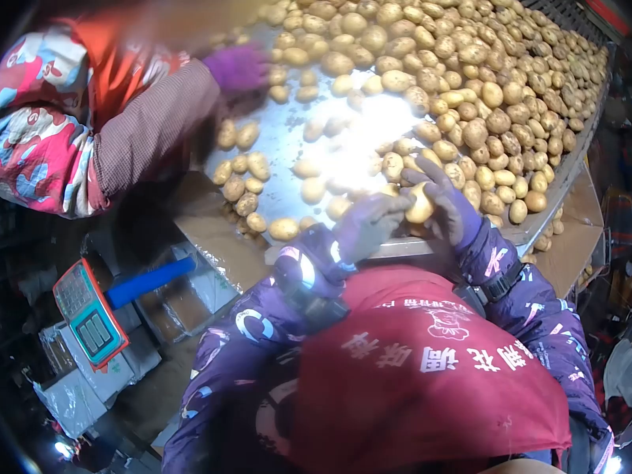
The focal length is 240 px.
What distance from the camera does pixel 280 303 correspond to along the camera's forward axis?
0.989 ft

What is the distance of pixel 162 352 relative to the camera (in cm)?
107.4

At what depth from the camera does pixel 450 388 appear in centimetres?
10.9

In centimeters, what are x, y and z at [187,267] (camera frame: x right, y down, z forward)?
(-48.9, 11.2, 83.0)

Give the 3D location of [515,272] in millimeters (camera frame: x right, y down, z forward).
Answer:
(275, 49, 251)

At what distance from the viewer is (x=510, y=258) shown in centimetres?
25.6

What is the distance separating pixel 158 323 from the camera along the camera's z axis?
106.9cm

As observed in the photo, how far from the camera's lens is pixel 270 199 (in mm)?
479

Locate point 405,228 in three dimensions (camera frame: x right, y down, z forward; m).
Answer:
(0.157, -0.015, 0.409)

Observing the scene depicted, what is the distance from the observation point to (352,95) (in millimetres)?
413

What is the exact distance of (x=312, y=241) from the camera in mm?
337

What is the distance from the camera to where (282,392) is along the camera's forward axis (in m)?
0.152
